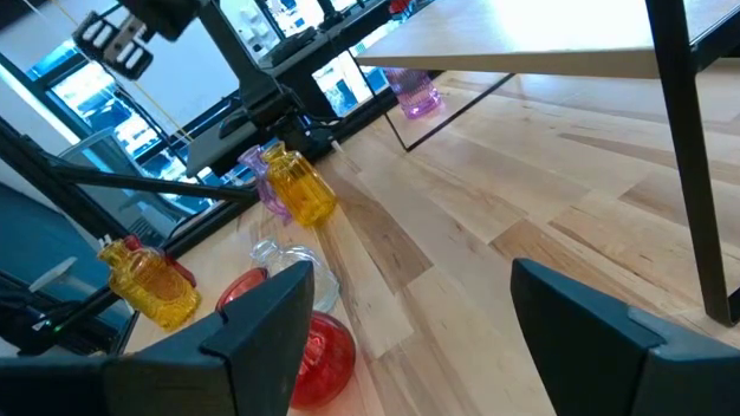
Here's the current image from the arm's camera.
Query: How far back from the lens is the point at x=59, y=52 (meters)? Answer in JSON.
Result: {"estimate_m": 2.993}
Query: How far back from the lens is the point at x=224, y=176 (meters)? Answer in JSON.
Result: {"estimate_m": 1.081}
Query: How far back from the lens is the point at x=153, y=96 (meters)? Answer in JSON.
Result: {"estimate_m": 3.097}
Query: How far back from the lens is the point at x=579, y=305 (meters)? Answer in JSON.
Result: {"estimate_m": 0.074}
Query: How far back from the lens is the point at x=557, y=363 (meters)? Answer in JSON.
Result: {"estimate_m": 0.082}
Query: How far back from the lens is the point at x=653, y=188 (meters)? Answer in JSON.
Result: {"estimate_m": 0.268}
